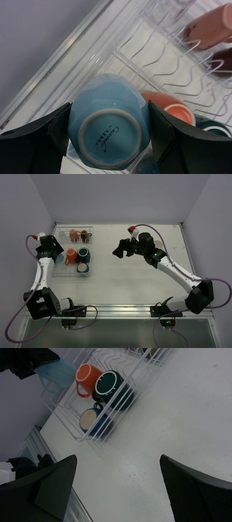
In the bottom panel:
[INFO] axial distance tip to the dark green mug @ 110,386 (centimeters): 25
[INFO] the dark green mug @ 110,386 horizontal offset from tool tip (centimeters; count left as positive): 2
